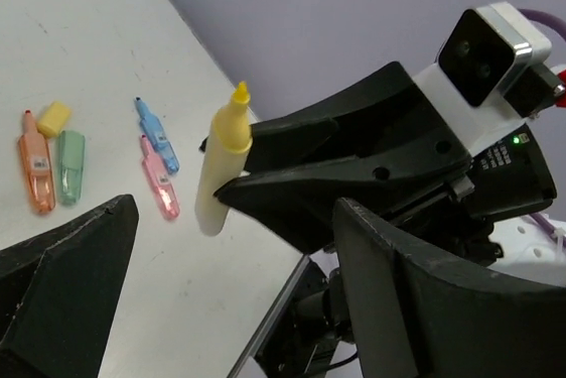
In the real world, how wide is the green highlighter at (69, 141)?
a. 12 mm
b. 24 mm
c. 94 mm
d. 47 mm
b
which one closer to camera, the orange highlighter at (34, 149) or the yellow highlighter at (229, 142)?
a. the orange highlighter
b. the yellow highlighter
b
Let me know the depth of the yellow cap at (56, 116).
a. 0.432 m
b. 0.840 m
a
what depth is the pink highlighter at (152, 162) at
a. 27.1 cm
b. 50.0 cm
b
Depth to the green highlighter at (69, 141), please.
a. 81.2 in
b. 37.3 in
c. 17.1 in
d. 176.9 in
c
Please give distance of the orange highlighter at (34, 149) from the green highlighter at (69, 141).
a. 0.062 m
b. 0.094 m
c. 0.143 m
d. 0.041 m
d
